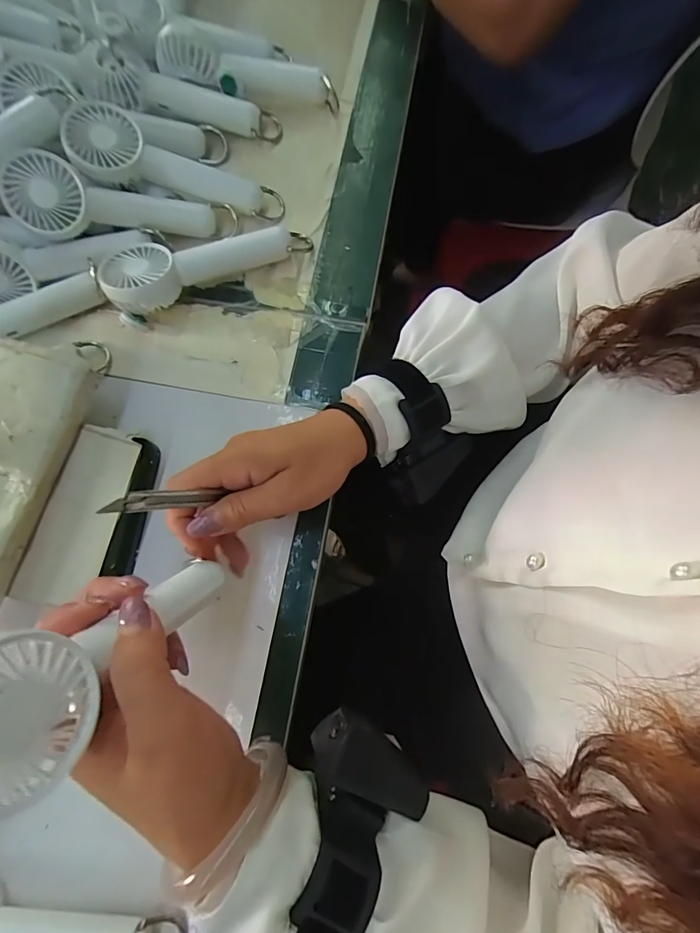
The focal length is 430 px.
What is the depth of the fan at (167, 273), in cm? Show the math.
Endpoints: (106, 298), (300, 235)
Actual size ≈ 16.4 cm
Apparent size = sqrt((300 - 106)^2 + (298 - 235)^2) = 204 px
Depth = focal length * actual size / apparent size = 430 * 16.4 / 204 = 34.6 cm
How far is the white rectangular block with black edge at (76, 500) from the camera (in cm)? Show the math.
Endpoints: (134, 436), (60, 603)
Actual size ≈ 12.9 cm
Apparent size = sqrt((134 - 60)^2 + (603 - 436)^2) = 183 px
Depth = focal length * actual size / apparent size = 430 * 12.9 / 183 = 30.3 cm
